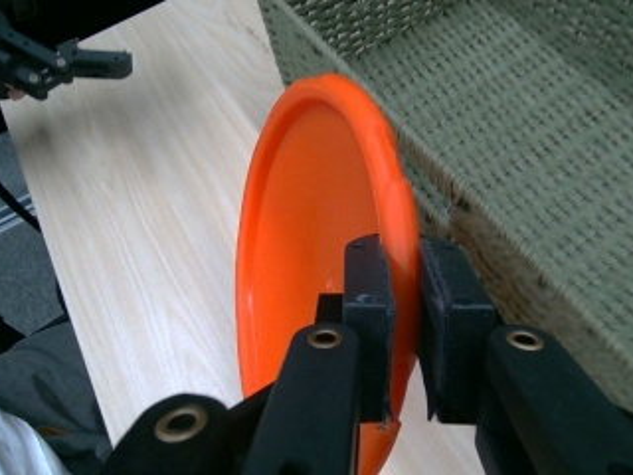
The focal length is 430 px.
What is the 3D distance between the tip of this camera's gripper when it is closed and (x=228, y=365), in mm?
233

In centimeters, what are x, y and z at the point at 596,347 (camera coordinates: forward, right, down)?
(17.0, 11.8, 4.6)

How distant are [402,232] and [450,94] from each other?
0.332 m

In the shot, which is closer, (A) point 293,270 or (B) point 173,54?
(A) point 293,270

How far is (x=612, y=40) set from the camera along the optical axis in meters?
0.352

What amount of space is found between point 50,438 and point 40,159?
0.259m

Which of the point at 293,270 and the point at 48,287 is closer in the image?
the point at 293,270

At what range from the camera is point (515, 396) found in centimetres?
5.6

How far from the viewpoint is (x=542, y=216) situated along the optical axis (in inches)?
12.23

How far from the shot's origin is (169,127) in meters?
0.431

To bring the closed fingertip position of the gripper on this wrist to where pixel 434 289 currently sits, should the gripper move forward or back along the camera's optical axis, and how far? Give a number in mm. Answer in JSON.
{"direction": "back", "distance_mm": 33}

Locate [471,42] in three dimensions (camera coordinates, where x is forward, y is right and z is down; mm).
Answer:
(401, 150, -188)

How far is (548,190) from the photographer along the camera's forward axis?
0.319m

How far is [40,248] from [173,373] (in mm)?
1141

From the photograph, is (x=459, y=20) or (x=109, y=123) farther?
(x=109, y=123)

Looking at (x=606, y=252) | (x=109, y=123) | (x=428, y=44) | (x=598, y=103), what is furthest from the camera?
(x=109, y=123)

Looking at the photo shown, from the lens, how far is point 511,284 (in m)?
0.208

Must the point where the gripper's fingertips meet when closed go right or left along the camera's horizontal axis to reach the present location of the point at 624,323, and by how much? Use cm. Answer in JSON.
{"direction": "right", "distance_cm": 18.5}

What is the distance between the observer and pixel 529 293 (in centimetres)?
19.7

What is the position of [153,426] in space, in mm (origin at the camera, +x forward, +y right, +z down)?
(57, -21, 24)

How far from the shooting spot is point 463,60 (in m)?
0.392

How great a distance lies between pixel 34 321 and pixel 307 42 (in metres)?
1.174

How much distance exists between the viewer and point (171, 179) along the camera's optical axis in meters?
0.400

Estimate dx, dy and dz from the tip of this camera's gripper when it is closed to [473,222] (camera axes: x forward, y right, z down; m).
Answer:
(0.099, 0.060, -0.014)

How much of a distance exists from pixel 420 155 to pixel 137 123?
1.061 ft

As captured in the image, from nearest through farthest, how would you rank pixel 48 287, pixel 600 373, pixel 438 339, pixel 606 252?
pixel 438 339, pixel 600 373, pixel 606 252, pixel 48 287

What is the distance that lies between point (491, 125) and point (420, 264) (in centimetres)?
31.2
